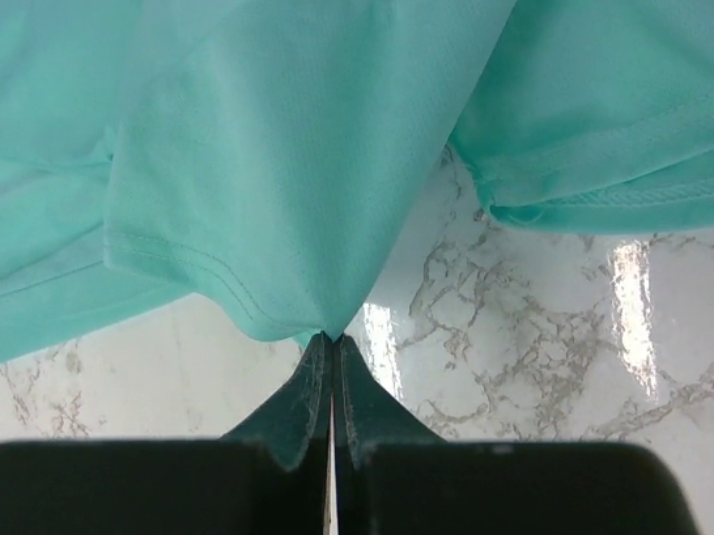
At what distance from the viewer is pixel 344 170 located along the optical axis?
0.159 m

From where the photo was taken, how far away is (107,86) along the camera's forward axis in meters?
0.251

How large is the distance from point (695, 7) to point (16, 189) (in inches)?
12.87

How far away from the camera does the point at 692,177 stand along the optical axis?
0.558ft

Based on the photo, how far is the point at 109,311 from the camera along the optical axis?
269 mm

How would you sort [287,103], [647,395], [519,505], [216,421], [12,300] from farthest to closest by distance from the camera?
[12,300]
[216,421]
[647,395]
[287,103]
[519,505]

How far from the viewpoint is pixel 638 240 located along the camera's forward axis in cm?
18.0

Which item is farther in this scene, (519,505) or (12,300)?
(12,300)

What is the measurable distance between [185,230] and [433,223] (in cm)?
9.8

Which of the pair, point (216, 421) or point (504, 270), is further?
point (216, 421)

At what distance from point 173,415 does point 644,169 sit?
240mm

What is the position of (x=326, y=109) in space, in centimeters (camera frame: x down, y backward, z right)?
(-5.0, -16.1, -1.0)

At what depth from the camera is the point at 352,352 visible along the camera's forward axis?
0.422ft

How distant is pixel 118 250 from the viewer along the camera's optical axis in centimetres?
20.8

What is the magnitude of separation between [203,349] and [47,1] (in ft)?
0.627

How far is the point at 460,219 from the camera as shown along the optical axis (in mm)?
200

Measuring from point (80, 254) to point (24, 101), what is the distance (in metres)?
0.086

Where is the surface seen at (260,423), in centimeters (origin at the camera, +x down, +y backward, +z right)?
(2.6, -8.4, -1.6)

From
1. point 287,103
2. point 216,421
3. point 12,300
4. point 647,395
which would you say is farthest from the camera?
point 12,300

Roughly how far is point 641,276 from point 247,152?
141 millimetres

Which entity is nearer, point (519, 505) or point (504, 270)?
point (519, 505)

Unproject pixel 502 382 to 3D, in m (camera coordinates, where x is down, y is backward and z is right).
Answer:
(0.045, -0.202, 0.057)

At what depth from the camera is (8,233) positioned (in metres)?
0.292
